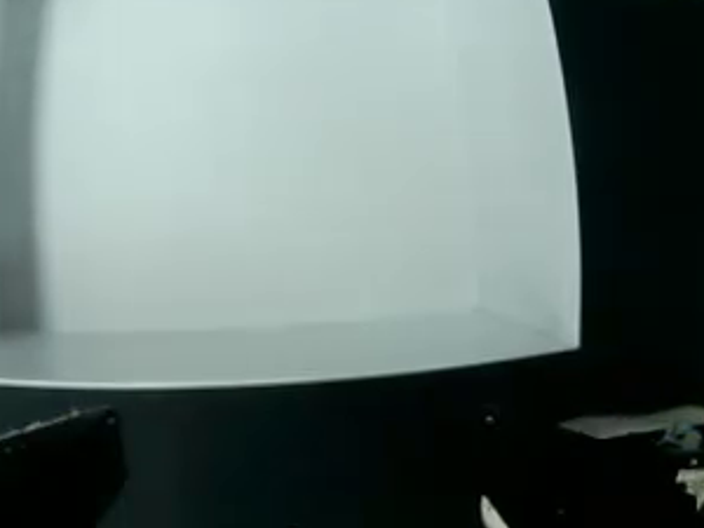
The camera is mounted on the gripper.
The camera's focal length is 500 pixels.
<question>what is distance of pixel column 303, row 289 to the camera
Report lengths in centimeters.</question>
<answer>Around 34.4 centimeters.</answer>
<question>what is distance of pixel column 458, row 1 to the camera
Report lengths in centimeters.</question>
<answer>Around 32.6 centimeters.</answer>
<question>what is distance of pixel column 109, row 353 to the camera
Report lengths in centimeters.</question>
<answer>Around 26.4 centimeters.</answer>
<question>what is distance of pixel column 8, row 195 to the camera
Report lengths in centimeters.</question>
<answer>Around 31.4 centimeters.</answer>
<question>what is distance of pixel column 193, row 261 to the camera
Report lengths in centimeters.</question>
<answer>Around 33.4 centimeters.</answer>
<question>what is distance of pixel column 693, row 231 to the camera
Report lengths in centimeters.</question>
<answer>Around 38.4 centimeters.</answer>
